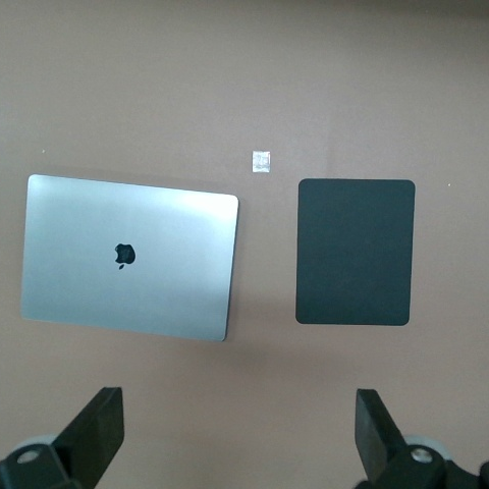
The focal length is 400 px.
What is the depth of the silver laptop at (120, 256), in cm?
57.7
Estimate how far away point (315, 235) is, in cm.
56.1
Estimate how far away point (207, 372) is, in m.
0.582
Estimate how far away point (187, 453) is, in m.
0.593
